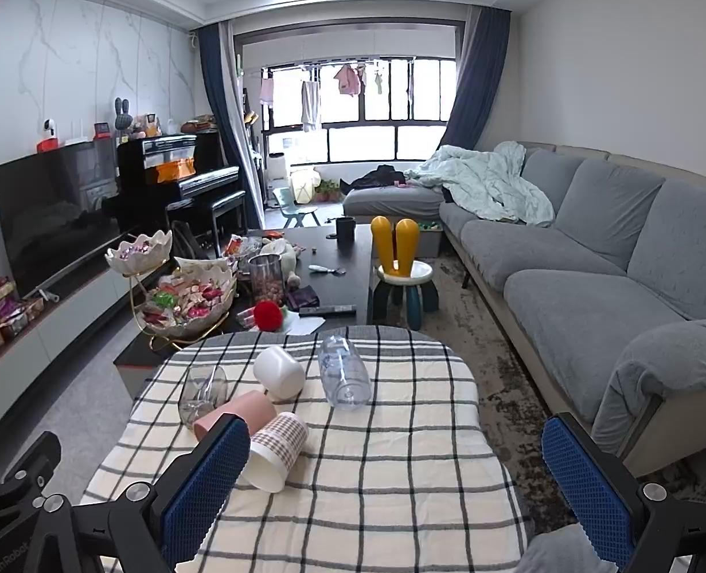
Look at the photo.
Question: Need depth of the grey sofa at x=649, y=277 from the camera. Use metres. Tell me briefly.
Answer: Roughly 1.00 metres from the viewpoint.

